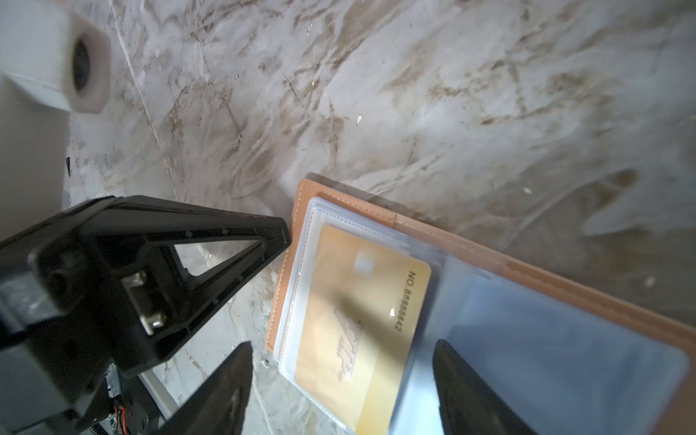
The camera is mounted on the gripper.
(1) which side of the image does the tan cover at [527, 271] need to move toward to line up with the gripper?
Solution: Left
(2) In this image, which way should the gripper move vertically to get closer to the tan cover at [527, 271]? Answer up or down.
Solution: Up
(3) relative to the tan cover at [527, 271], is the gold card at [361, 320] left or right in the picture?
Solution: Left
